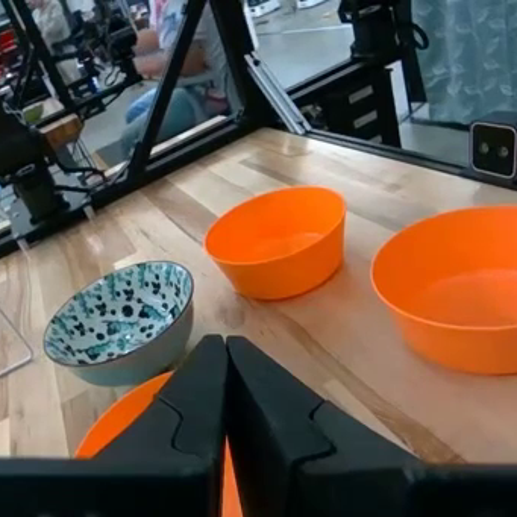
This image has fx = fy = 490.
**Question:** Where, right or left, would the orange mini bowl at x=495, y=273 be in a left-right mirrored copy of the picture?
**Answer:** left

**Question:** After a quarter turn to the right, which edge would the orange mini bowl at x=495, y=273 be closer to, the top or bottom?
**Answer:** bottom

